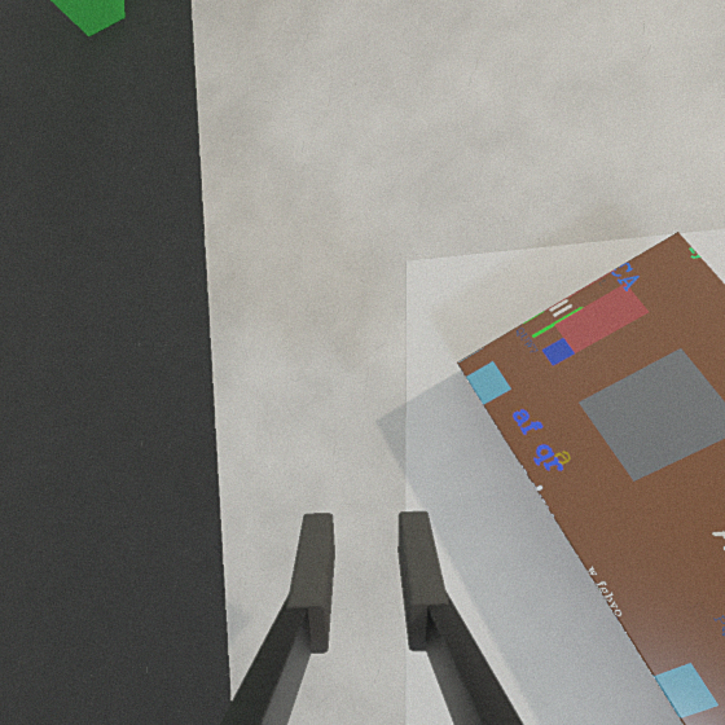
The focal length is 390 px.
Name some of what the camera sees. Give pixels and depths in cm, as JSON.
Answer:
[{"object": "box", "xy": [632, 452], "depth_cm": 16.2}]

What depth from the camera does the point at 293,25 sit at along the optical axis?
291 millimetres

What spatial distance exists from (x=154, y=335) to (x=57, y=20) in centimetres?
174.4

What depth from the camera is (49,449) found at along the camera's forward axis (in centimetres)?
152.9

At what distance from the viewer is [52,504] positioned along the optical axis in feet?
4.89

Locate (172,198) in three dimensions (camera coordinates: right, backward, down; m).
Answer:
(-0.735, -1.493, -0.635)

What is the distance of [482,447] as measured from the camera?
0.706ft

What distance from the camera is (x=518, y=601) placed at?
7.91 inches

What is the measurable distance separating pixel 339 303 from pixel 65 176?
2.09m

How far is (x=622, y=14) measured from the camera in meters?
0.22

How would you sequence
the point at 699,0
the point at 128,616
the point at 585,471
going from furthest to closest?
1. the point at 128,616
2. the point at 699,0
3. the point at 585,471

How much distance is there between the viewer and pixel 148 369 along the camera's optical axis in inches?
56.24

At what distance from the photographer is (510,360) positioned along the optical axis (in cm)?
18.1

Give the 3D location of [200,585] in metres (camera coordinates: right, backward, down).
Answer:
(-0.530, -1.256, 0.728)

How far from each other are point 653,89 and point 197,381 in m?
1.38

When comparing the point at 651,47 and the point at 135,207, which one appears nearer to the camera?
the point at 651,47

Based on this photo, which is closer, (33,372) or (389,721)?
(389,721)

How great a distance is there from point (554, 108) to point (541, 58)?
3.4cm
